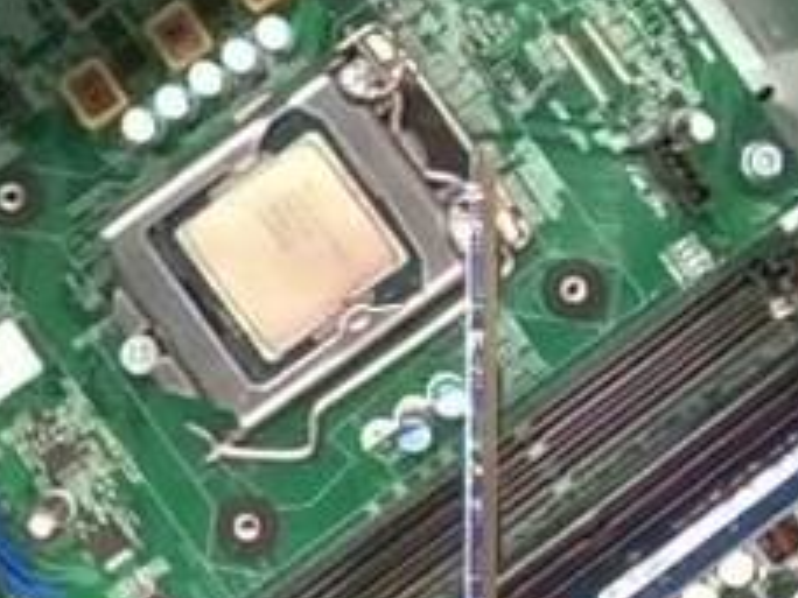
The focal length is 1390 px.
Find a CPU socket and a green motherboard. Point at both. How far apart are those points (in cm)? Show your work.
CPU socket: at (299, 250), depth ~ 25.4 cm
Green motherboard: at (47, 148), depth ~ 25.8 cm
Difference across the image ~ 5.1 cm
Depth difference = 25.8 - 25.4 = 0.4 cm
Straight-line distance = sqrt(difference across the image**2 + depth difference**2) = sqrt(5.1**2 + 0.4**2) = 5.1 cm
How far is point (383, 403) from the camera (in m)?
0.26
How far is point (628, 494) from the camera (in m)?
0.25
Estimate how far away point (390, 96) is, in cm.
25.8
